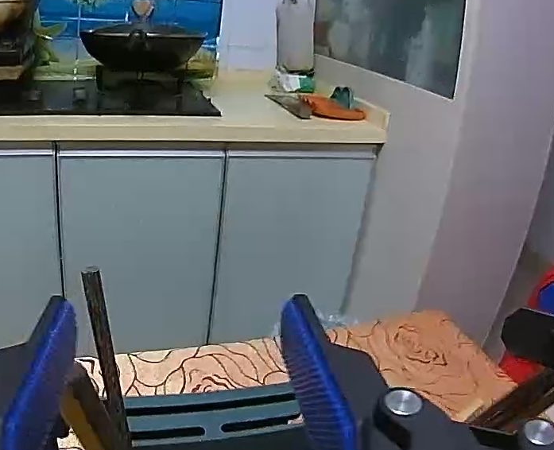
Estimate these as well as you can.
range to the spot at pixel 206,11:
143.4 cm.
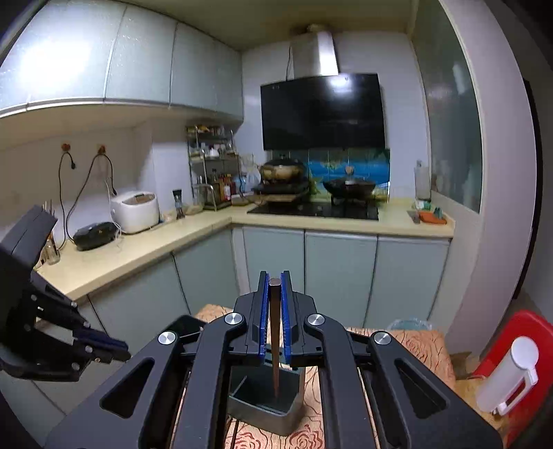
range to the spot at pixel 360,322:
106.9 cm.
